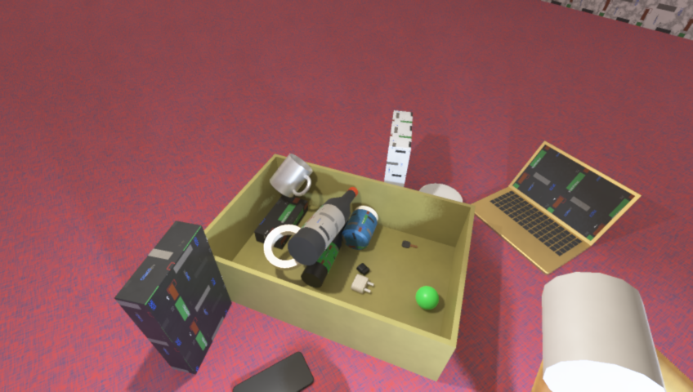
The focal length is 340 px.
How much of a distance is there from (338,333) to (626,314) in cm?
55.7

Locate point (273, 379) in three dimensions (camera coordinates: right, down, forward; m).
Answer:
(-0.155, 0.390, 0.720)

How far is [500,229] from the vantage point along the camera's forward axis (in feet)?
3.439

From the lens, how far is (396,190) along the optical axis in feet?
3.102

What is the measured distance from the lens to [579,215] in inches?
40.89

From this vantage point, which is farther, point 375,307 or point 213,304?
point 375,307

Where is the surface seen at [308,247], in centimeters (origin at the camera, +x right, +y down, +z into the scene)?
(-8.2, 11.1, 73.3)

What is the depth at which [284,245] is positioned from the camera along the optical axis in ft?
3.241

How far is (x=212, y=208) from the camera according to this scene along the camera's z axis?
109.8 cm

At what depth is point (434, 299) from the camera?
2.694 ft

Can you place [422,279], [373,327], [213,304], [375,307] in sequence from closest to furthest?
[373,327], [213,304], [375,307], [422,279]

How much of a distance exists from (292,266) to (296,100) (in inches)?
42.06

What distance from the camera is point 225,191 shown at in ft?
3.806

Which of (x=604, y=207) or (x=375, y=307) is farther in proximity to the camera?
(x=604, y=207)

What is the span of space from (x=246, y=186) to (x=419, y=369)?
61.9cm

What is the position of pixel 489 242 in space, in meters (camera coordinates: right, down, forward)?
(0.432, 0.140, 1.026)

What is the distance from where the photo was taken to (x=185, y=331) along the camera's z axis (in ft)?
2.172

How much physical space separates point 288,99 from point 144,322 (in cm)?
128.3

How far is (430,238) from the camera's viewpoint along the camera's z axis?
1.016m

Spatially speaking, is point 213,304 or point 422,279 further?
point 422,279

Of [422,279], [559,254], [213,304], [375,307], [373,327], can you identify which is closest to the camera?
[373,327]

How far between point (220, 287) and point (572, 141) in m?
1.494

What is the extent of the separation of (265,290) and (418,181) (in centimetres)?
70.0
